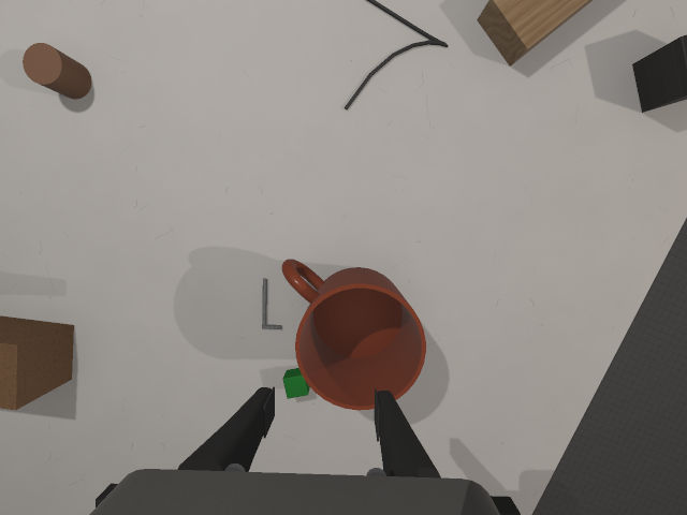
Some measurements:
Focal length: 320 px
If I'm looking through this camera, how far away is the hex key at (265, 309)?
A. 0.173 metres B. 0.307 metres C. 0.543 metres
B.
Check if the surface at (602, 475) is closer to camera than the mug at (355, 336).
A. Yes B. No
B.
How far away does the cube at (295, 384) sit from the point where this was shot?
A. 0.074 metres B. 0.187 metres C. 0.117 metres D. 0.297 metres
D.
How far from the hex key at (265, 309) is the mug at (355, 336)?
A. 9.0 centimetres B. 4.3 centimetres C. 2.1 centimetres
A.
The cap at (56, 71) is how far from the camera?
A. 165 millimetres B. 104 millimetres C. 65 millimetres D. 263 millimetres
D.
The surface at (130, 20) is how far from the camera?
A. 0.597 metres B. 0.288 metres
B.
